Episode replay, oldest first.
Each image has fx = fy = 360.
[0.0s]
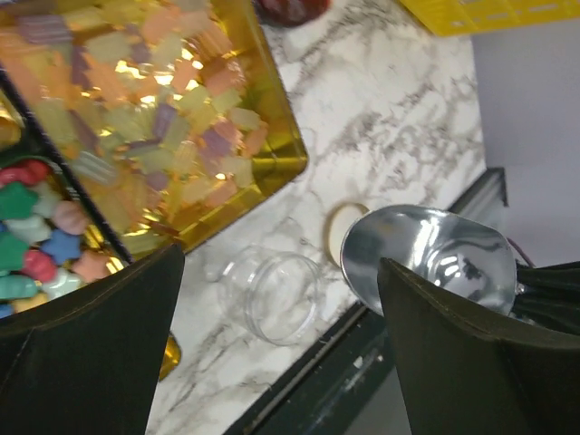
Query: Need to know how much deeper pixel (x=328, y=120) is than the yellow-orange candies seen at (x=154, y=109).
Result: about 14 centimetres
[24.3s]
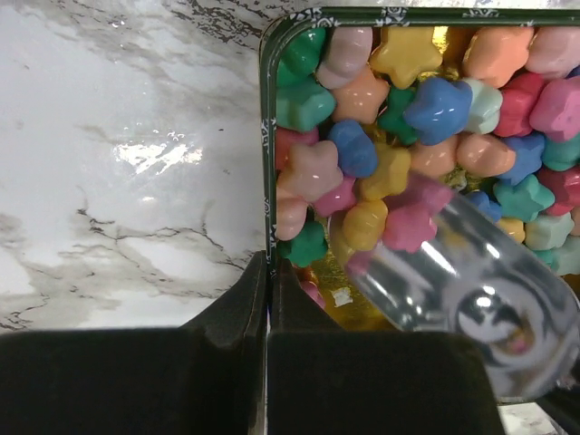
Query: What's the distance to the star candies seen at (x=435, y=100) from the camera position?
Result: about 12 centimetres
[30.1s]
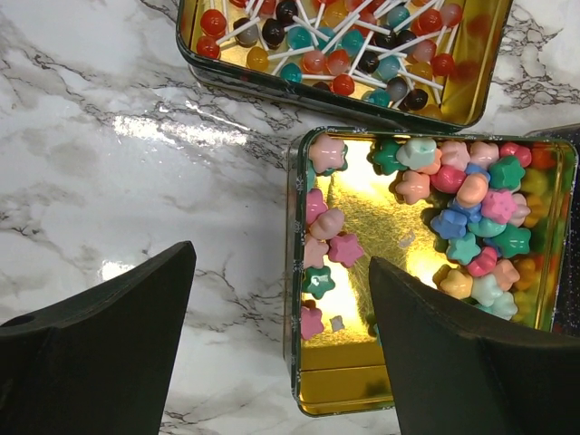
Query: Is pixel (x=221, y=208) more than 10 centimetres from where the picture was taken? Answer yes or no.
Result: yes
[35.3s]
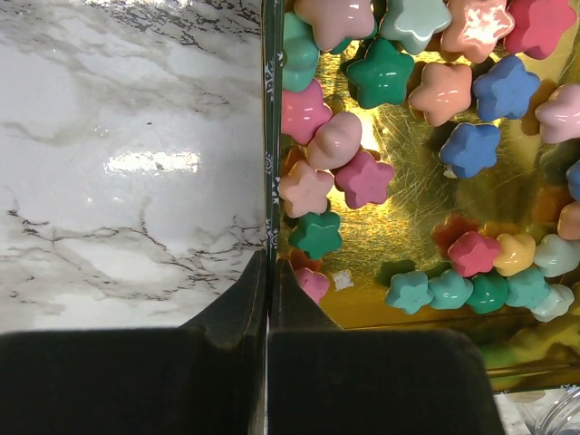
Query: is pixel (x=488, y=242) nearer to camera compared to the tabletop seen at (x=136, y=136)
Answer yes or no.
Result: no
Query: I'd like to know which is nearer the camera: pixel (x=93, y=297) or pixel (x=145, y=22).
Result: pixel (x=145, y=22)
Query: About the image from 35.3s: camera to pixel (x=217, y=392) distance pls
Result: about 5 centimetres
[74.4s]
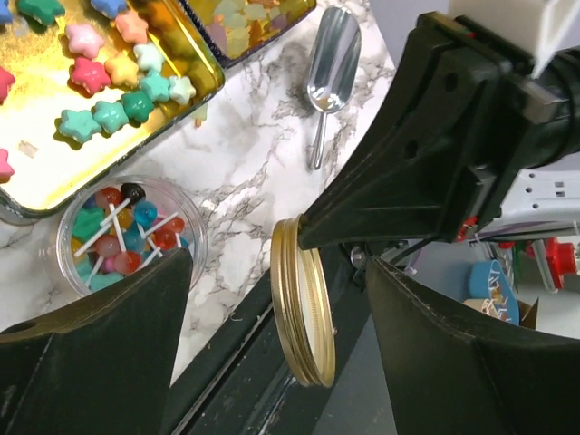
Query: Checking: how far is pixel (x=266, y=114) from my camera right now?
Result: about 37 centimetres
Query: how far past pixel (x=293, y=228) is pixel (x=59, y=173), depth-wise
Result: about 4 centimetres
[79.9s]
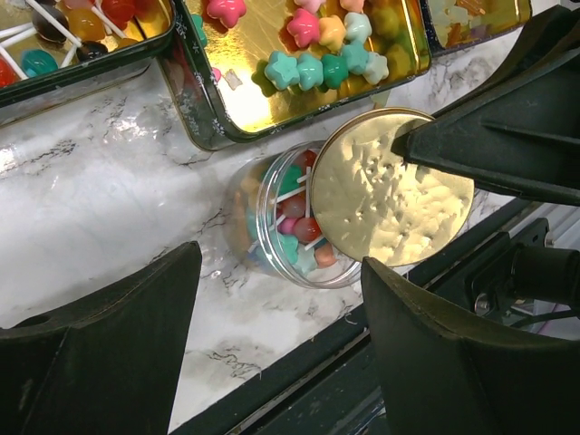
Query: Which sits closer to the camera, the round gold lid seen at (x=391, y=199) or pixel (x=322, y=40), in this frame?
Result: the round gold lid seen at (x=391, y=199)
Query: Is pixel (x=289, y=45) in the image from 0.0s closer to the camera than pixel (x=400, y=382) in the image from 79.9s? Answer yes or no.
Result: no
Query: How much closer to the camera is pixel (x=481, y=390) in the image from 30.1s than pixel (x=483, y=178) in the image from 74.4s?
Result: 10 centimetres
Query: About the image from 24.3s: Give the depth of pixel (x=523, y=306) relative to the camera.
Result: about 15 centimetres
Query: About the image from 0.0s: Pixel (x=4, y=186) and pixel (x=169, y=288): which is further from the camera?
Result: pixel (x=4, y=186)
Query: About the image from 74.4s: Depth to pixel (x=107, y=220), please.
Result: about 20 centimetres
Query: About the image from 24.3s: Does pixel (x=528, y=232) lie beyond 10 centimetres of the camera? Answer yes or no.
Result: yes
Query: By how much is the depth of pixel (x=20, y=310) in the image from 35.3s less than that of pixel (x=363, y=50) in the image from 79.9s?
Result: 8 centimetres
